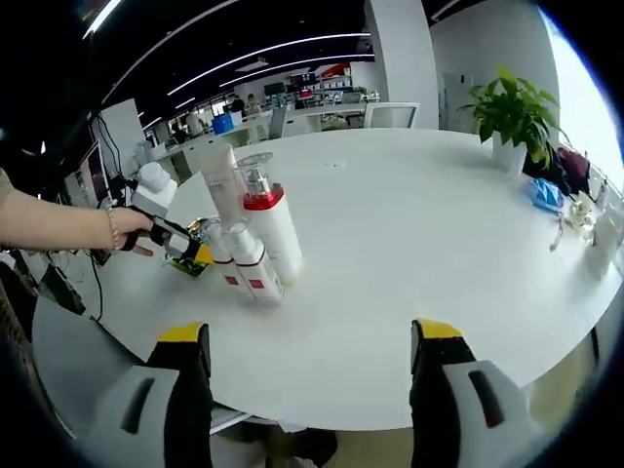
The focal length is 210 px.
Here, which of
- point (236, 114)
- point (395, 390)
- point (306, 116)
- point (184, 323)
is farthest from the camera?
point (236, 114)

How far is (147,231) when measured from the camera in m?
0.252

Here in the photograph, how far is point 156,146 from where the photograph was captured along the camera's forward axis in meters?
2.705

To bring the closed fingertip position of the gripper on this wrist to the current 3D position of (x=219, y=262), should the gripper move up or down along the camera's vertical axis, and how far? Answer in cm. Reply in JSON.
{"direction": "up", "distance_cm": 2.4}

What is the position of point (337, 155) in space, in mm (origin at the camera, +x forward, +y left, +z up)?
(653, -94, 264)

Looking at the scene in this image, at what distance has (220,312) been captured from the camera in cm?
24.6

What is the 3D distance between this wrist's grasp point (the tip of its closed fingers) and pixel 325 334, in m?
0.092

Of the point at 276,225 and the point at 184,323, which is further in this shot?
the point at 184,323

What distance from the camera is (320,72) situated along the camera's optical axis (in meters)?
4.222

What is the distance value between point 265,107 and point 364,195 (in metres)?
5.174

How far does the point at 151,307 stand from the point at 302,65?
599.8cm

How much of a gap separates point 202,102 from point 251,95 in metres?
1.338

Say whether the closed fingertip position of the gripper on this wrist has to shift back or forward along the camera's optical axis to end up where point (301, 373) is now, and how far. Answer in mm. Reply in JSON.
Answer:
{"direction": "forward", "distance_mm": 43}

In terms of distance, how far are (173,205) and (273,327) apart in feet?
2.080

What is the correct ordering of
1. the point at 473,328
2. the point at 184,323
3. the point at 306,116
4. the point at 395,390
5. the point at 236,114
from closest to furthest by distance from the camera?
the point at 395,390 < the point at 473,328 < the point at 184,323 < the point at 306,116 < the point at 236,114

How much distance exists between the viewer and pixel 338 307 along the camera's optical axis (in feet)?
0.747

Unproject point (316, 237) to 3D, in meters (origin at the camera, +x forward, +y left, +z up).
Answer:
(0.336, -0.011, -0.006)

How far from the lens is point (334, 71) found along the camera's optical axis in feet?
13.729

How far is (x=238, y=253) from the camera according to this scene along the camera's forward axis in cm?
18.8

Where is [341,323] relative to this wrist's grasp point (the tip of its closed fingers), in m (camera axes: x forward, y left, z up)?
(0.083, -0.024, -0.043)

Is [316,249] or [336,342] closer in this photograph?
[336,342]

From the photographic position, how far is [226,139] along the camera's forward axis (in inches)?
97.38

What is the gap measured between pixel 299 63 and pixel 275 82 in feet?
2.839

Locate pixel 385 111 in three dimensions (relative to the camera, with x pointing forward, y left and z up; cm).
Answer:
(96.9, -43.4, 70.2)

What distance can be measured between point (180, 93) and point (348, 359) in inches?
239.40

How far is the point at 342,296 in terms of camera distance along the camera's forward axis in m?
0.238

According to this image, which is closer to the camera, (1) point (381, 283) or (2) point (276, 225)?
(2) point (276, 225)
